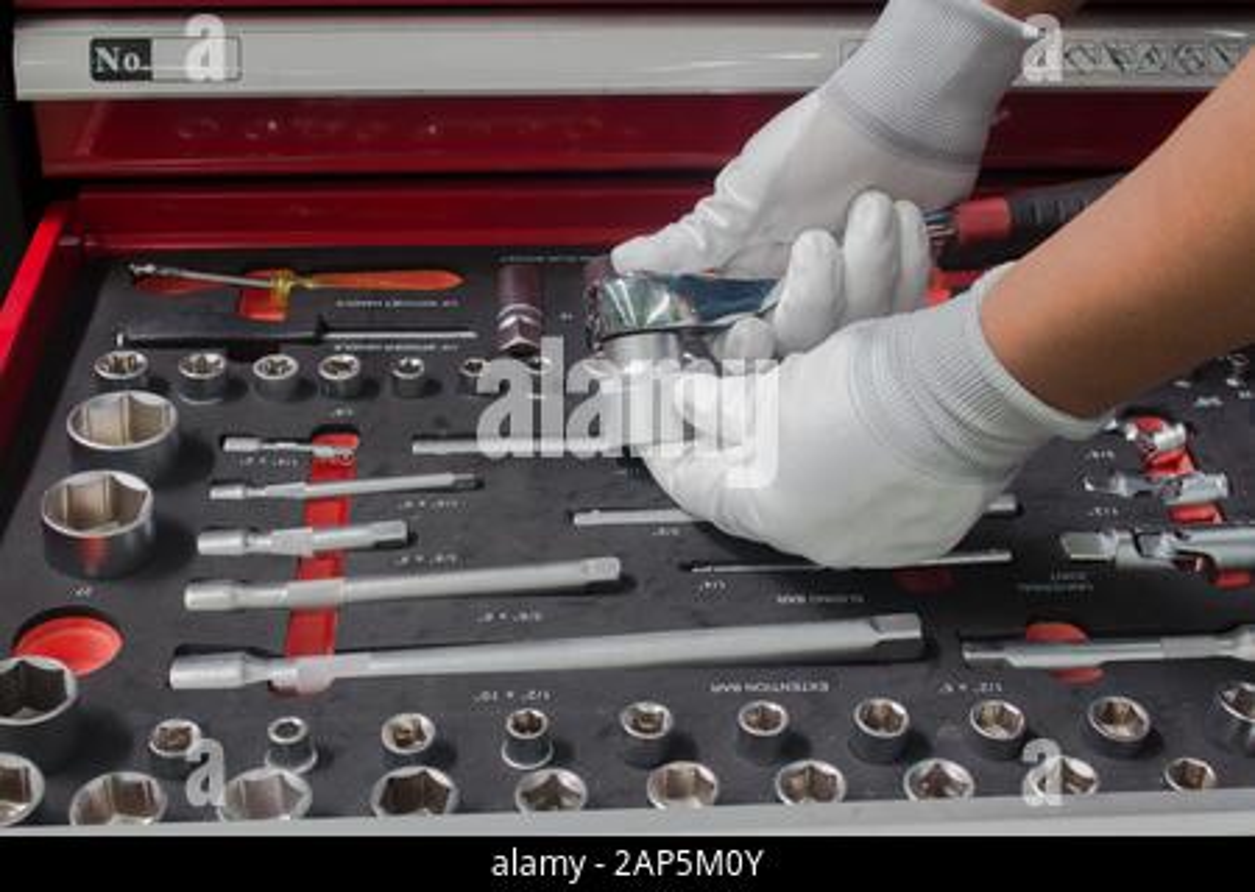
Operator: What's the chrome socket at 99,525's width?
Robot: 3.9 cm
Operator: What's your best estimate of how long the metal tool at 573,653 is?
Robot: 25.3 cm
Operator: Give the depth of the chrome socket at 99,525 relative to the camera.
Robot: 96.7 cm
